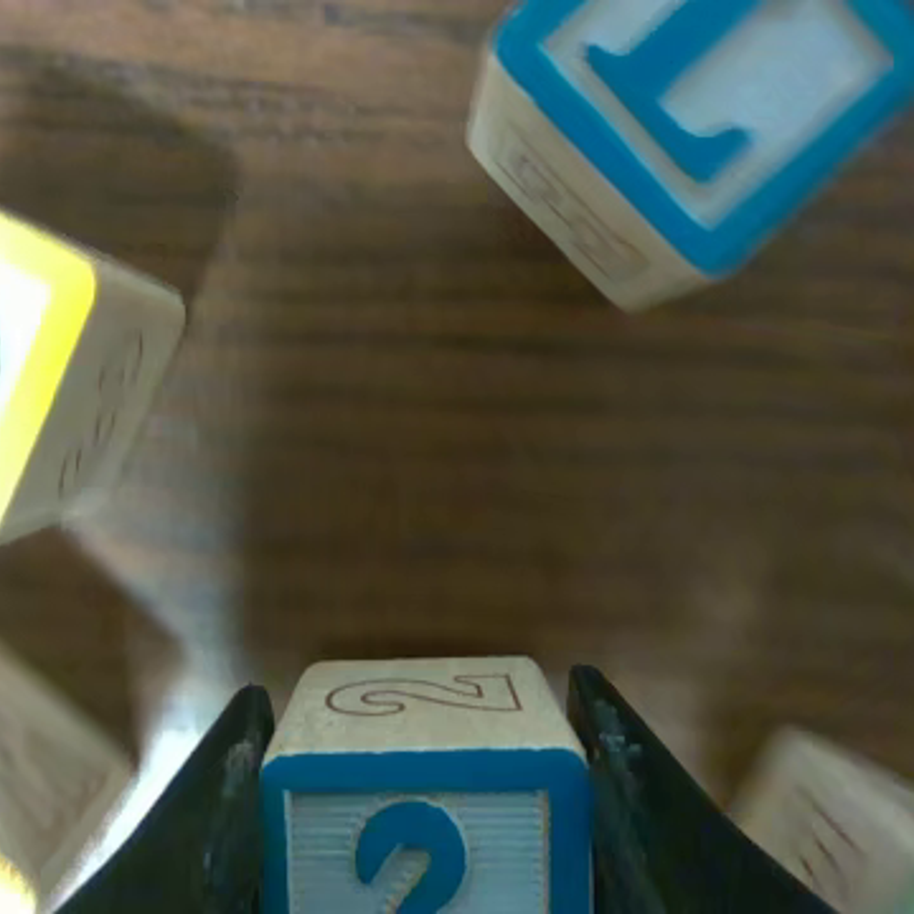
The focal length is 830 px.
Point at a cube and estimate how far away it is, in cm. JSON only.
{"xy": [425, 795], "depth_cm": 7.0}
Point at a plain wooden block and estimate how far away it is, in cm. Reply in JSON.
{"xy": [877, 846], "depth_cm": 8.3}
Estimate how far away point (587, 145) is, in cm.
7.4
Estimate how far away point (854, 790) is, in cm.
9.3
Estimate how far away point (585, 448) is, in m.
0.11
